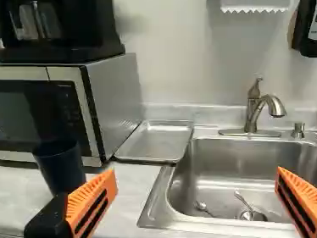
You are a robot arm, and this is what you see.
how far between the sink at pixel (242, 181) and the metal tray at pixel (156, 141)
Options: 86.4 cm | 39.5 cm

39.5 cm

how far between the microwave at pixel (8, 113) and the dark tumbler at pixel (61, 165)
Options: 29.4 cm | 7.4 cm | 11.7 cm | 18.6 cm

29.4 cm

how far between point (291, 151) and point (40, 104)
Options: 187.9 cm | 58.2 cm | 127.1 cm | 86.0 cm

86.0 cm

